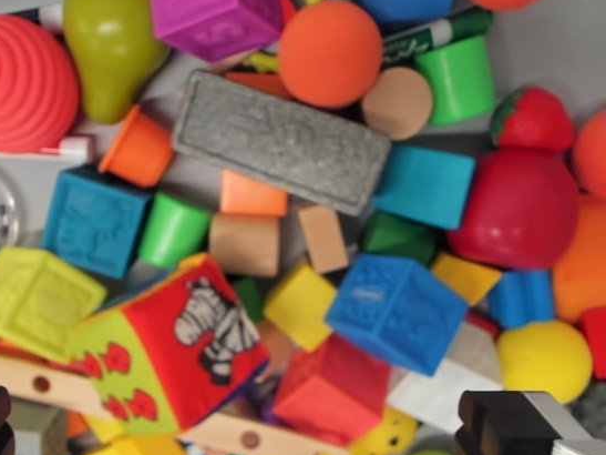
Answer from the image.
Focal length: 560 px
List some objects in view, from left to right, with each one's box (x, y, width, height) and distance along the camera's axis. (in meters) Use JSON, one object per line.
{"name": "blue rubber block", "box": [42, 165, 110, 114], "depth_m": 0.356}
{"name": "zebra fabric cube", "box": [69, 255, 199, 181], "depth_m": 0.294}
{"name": "gray felt eraser", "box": [173, 71, 218, 144], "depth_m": 0.327}
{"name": "orange ball", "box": [278, 0, 105, 108], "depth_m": 0.305}
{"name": "blue rubber block", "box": [325, 254, 143, 122], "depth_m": 0.327}
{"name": "blue rubber block", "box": [373, 145, 102, 85], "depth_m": 0.355}
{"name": "red toy apple", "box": [448, 149, 130, 121], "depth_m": 0.335}
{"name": "blue rubber block", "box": [489, 271, 66, 57], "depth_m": 0.379}

